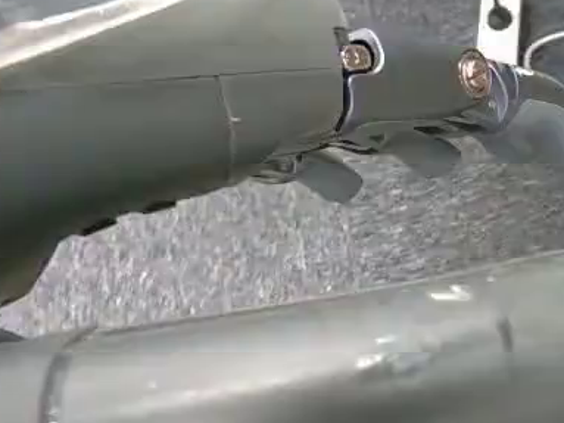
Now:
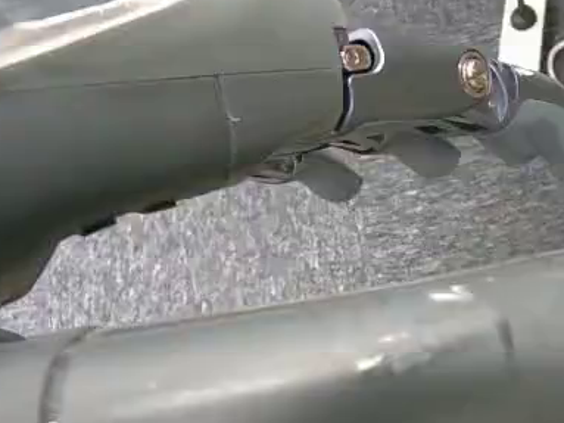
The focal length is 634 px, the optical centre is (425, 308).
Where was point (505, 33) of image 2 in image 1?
[482, 33]
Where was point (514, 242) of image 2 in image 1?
[498, 236]
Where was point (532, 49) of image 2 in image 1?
[509, 48]
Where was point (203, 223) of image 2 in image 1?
[189, 229]
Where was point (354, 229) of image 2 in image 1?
[339, 229]
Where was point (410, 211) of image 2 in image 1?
[394, 210]
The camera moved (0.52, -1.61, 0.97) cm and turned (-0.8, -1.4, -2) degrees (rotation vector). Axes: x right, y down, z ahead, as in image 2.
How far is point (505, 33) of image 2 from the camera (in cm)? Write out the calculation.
Same point in image 1: (482, 33)
Lens distortion: small
With the camera's turn undone = (482, 33) rotated by (0.8, 1.4, 2) degrees = (508, 24)
Parallax in y = 24 - 33 = -9 px, too small to triangulate
Estimated depth ≈ 89.9 cm
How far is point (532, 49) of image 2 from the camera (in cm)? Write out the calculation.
Same point in image 1: (509, 48)
Lens distortion: small
With the camera's turn undone = (509, 48) rotated by (0.8, 1.4, 2) degrees = (535, 40)
Parallax in y = 40 - 49 = -9 px, too small to triangulate
Estimated depth ≈ 88.2 cm
